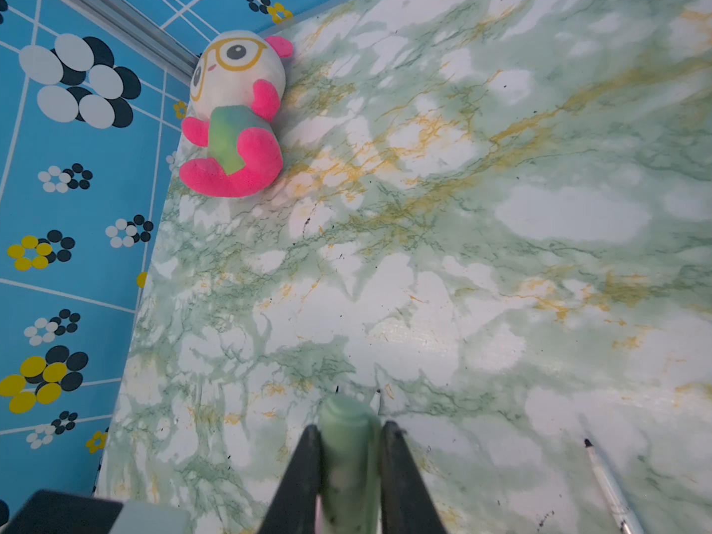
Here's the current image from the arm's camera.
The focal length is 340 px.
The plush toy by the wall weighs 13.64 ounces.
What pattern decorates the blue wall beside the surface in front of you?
Flowers made of dots

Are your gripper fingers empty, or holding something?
Holding something

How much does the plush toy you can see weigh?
13.64 ounces

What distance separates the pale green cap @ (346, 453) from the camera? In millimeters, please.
84 mm, roughly.

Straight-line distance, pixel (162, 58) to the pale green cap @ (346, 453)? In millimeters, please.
Close to 704 mm.

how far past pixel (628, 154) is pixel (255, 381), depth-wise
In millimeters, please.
Around 139 mm deeper.

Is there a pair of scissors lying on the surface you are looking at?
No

